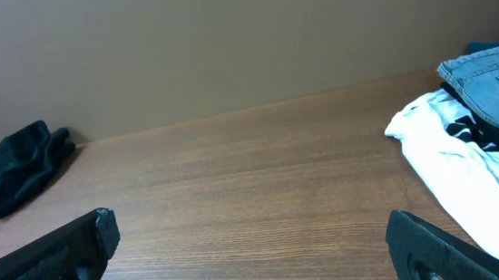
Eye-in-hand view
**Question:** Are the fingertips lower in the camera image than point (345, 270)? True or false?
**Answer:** false

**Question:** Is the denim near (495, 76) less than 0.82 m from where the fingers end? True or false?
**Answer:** true

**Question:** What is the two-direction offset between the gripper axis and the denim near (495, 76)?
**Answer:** right 0.321 m / down 0.042 m

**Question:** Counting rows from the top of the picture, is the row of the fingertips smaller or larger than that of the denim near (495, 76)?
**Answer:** larger

